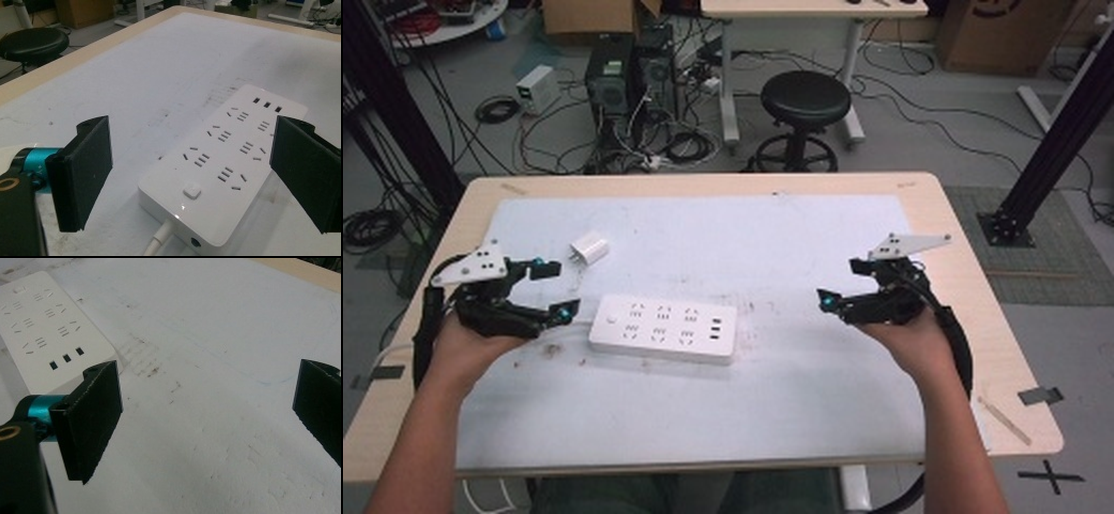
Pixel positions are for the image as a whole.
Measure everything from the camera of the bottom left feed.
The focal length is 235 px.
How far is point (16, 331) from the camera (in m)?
0.26
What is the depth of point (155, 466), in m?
0.20
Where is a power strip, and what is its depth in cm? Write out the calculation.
Pixel: (46, 323)
Endpoints: (7, 347), (80, 310)
Span in pixels = sqrt((80 - 7)**2 + (347 - 310)**2) = 82 px
True span ~ 8.5 cm
Distance from the camera = focal length * true span / span in pixels = 235 * 8.5 / 82 = 24.4 cm
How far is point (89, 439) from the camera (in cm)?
8.1
